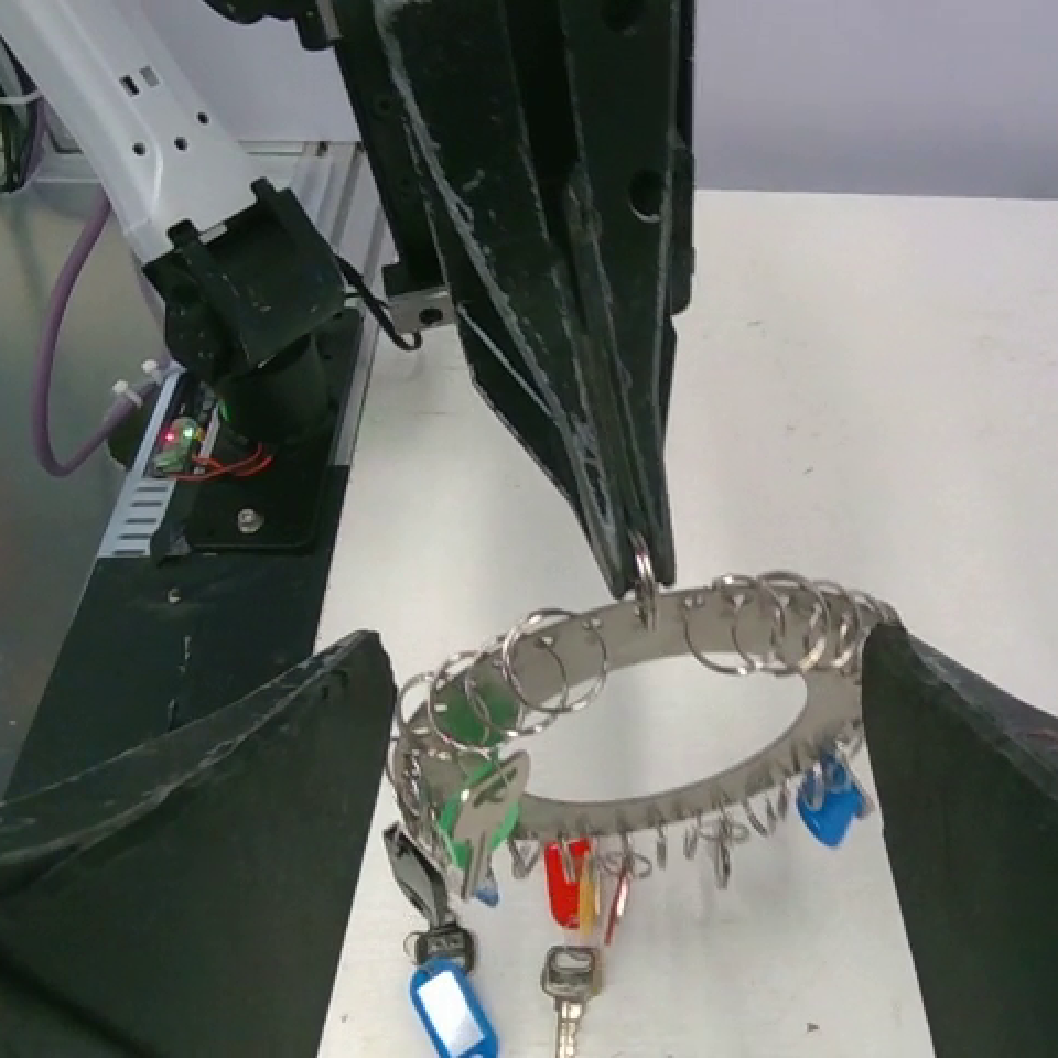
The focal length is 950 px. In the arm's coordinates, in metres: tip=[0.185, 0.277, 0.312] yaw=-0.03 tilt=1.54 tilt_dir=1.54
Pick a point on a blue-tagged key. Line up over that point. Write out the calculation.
Blue-tagged key: pixel (448, 1003)
Spot straight below the gripper: (603, 1034)
Gap right in the picture ≈ -0.063 m
Gap up in the picture ≈ 0.010 m
Picture right, in the arm's axes = (cos(yaw), sin(yaw)) = (cos(-0.03), sin(-0.03)) = (1.000, -0.030)
Picture up, in the arm's axes = (-sin(yaw), cos(yaw)) = (0.030, 1.000)
Move = gap right × picture right + gap up × picture up = -0.063 × (1.000, -0.030) + 0.010 × (0.030, 1.000) = (-0.063, 0.012) m
New position = tip + move = (0.185, 0.277) + (-0.063, 0.012) = (0.122, 0.289) m
Distance to move = √((-0.063)² + 0.012²) = 0.064 m
Lined up to begin with (within 0.02 m)? 0.064 ≥ 0.02, so no
